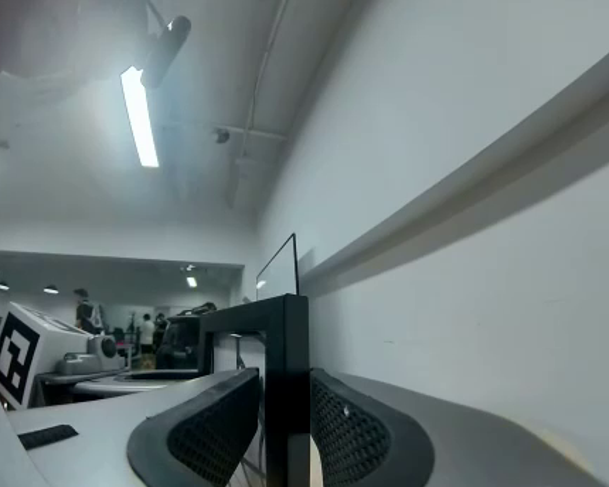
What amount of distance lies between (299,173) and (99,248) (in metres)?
2.957

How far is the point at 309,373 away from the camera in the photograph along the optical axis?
0.097m

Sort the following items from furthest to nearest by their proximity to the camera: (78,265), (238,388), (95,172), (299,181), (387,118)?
(78,265), (95,172), (299,181), (387,118), (238,388)

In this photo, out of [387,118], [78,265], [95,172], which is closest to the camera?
[387,118]

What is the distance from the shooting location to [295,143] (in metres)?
1.888

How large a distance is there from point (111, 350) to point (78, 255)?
3.619m

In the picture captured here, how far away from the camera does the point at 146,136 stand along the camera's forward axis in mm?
1555

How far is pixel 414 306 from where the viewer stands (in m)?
0.824

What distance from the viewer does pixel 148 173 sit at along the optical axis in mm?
2331

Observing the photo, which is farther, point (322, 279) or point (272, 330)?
point (322, 279)

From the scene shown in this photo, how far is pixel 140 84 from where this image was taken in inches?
44.50

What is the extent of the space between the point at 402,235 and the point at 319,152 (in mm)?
848

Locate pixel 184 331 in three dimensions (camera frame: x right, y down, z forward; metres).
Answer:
(-0.502, 0.372, 0.765)

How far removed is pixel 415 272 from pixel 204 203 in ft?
9.997

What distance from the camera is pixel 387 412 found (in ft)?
0.202

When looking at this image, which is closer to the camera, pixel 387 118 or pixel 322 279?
pixel 387 118

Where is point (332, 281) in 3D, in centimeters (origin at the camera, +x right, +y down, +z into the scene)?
(18.7, 24.9, 141.8)

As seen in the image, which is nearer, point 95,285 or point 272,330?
point 272,330

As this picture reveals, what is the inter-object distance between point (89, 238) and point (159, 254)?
46.20 inches

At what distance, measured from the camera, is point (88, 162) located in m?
1.867

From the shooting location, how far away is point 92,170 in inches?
78.80

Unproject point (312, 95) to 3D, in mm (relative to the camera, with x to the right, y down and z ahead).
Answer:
(91, -1215, 1605)

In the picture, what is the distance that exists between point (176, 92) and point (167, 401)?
231.9cm
